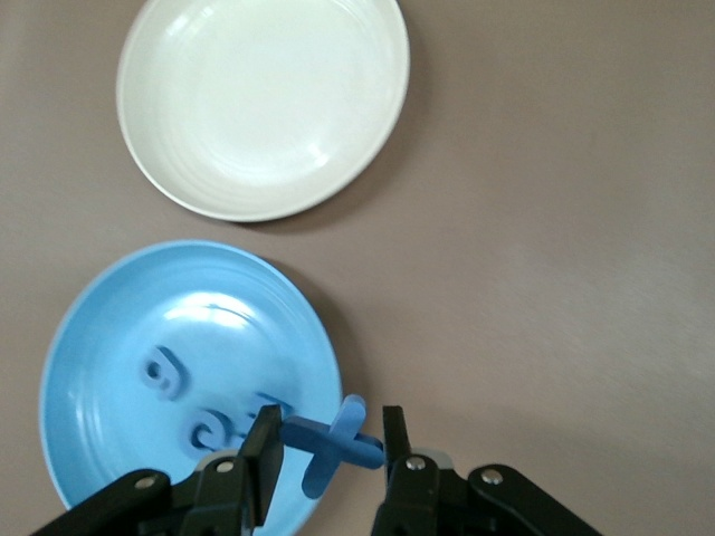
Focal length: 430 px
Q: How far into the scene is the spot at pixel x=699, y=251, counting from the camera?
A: Its depth is about 0.244 m.
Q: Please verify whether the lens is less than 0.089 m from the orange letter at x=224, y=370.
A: I can't spot any orange letter.
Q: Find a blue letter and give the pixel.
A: x=331, y=444
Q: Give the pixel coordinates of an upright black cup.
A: I can't answer that: there isn't an upright black cup in the photo.
